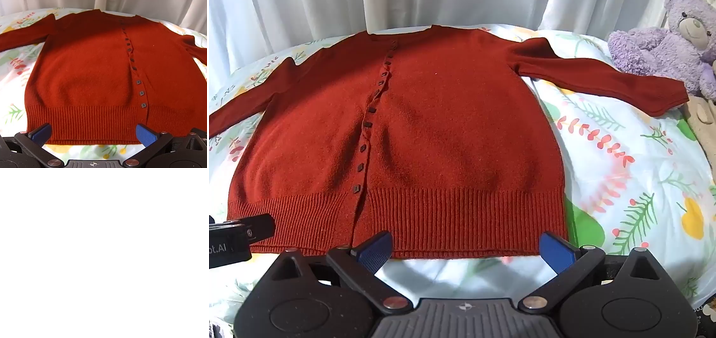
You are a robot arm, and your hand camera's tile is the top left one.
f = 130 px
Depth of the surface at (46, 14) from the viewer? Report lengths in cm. I'd say 47.6 cm.
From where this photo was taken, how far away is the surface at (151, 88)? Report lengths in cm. It's roughly 27.6 cm from the lens.
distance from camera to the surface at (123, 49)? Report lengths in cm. I'd say 35.4 cm.
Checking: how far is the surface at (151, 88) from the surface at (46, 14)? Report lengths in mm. About 504 mm.
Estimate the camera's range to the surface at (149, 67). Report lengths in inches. I'd say 12.7 in.
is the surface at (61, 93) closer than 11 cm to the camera No
